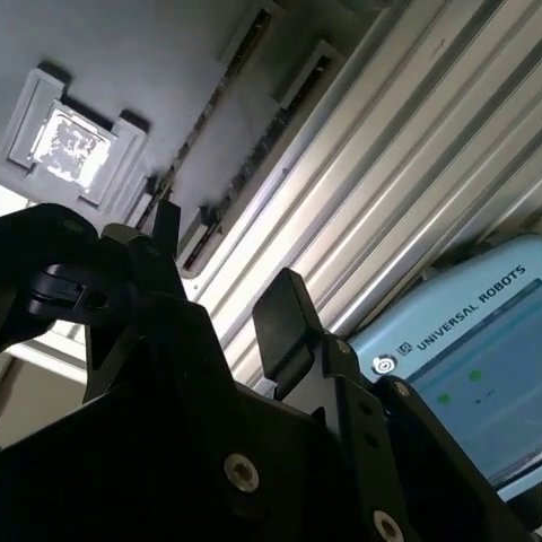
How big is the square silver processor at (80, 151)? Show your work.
Actual size ≈ 3.6 cm
Edges: (41, 130), (103, 164)
Apparent size = √((103 - 41)² + (164 - 130)²) = 71 px
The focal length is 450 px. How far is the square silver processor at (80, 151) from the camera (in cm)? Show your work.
Depth = focal length · actual size / apparent size = 450 · 3.6 / 71 = 22.8 cm
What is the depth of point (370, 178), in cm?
27.3
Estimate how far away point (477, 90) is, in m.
0.25
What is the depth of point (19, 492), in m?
0.06
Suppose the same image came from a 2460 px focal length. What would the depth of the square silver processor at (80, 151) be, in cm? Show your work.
Depth = focal length · actual size / apparent size = 2460 · 3.6 / 71 = 124.7 cm
